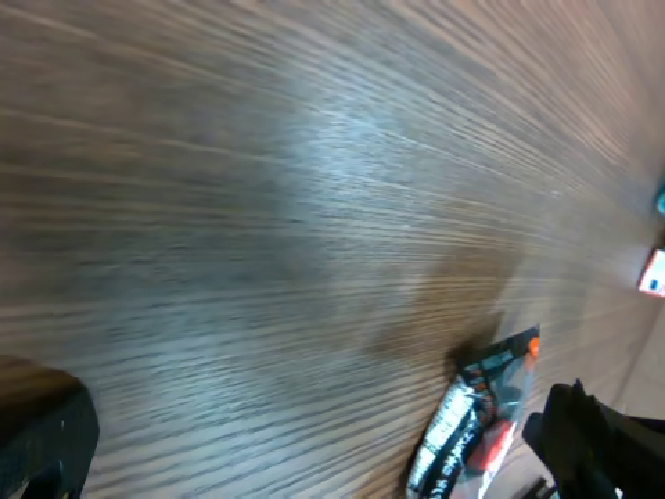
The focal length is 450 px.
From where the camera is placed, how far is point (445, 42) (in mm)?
140

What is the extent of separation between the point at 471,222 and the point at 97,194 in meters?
0.150

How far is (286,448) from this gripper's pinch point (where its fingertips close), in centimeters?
6.9

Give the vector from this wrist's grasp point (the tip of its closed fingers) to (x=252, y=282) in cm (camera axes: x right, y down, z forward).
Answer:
(-1.7, -2.5, 2.3)

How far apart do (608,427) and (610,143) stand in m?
0.266

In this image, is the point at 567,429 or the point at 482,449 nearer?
the point at 567,429

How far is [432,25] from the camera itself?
0.438 ft

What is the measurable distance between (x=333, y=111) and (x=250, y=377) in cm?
7.8

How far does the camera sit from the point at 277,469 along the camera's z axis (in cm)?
15.4

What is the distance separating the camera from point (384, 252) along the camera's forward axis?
0.155 m

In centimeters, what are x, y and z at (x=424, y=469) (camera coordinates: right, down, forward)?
(4.6, 11.0, 22.5)

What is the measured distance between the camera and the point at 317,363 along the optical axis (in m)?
0.150

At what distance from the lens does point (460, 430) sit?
0.219 m

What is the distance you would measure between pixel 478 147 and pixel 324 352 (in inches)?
3.86

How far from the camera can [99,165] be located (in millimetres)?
82

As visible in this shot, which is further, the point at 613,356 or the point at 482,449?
the point at 613,356

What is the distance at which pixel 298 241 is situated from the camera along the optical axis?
0.125 meters

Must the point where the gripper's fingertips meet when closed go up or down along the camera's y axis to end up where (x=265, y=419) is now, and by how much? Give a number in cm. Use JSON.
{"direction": "down", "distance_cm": 1.9}

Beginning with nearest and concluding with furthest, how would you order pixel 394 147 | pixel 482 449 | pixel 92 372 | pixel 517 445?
1. pixel 92 372
2. pixel 394 147
3. pixel 482 449
4. pixel 517 445

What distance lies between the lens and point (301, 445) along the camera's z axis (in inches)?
6.29

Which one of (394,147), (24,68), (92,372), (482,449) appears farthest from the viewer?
(482,449)

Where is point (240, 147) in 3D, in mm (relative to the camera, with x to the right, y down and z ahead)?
(-21, -23, 102)

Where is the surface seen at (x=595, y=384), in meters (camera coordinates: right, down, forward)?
(0.334, 0.172, 0.577)

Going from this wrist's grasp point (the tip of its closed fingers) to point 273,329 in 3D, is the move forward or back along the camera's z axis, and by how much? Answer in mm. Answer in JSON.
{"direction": "forward", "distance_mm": 34}

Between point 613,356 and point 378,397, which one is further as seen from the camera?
point 613,356

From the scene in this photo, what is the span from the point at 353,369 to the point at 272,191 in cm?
8.3

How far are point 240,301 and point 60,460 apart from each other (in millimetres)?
51
